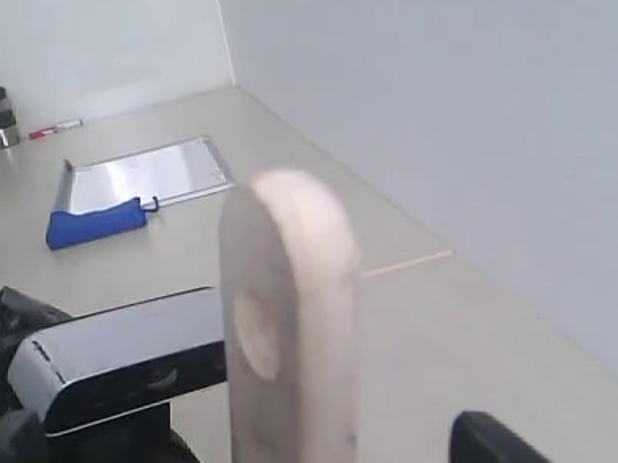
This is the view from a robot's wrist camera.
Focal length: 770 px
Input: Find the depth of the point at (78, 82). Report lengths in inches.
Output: 71.8
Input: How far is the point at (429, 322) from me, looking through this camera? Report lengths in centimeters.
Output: 74.2
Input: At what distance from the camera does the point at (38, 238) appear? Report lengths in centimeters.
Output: 118.8
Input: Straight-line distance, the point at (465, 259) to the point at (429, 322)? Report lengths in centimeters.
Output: 12.9
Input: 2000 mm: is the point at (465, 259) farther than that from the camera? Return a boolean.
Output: false
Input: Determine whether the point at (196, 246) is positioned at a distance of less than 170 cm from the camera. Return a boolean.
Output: true
